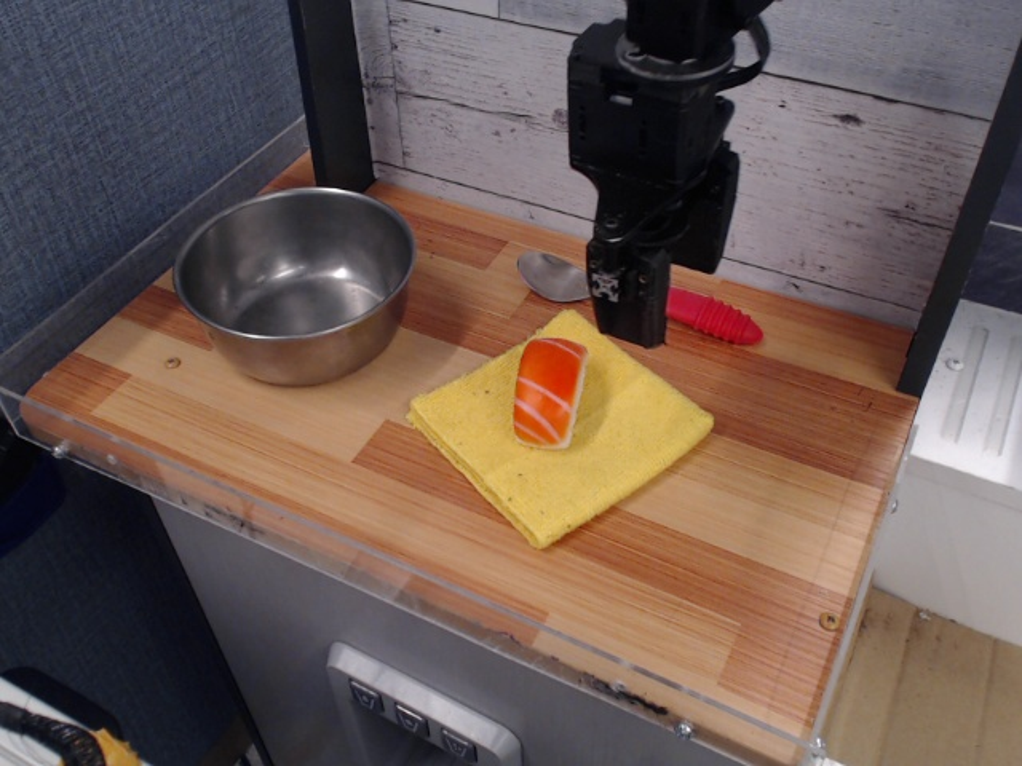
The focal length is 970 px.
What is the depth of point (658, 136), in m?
0.337
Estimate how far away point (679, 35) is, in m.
0.312
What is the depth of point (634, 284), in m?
0.350
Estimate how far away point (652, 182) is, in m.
0.350
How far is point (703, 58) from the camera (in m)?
0.316
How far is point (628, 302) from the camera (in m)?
0.370
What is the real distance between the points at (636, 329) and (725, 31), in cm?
11.3
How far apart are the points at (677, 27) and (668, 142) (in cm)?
4.0
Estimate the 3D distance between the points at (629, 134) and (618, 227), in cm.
3.7
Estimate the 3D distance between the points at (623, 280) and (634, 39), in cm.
8.1
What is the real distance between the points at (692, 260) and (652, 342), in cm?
6.3
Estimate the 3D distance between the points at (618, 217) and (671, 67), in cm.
5.2
